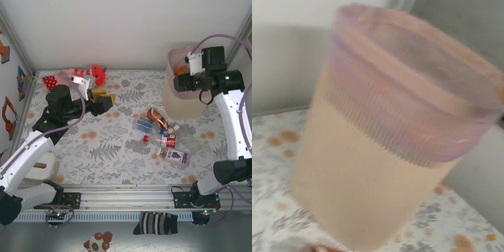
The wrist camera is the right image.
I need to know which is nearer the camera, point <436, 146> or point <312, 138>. Point <436, 146>.
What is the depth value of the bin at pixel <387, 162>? 16.9 inches.
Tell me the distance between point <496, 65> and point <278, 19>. 18.7 inches.
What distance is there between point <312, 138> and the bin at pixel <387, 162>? 5.4 inches.
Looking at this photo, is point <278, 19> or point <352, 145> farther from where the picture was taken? Point <278, 19>.
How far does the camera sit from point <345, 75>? 16.9 inches.
